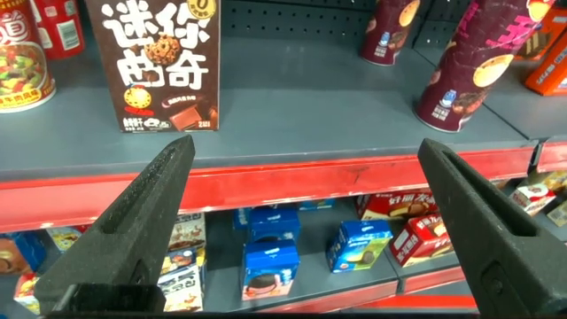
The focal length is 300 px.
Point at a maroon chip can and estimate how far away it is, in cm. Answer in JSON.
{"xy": [499, 21], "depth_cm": 28.6}
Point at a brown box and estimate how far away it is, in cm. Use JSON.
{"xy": [156, 35], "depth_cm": 22.1}
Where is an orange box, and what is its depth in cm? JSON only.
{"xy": [546, 81], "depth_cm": 50.1}
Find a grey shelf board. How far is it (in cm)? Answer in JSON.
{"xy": [315, 105], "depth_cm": 36.7}
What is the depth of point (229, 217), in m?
0.675
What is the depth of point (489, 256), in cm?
8.3
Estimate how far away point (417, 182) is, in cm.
34.7
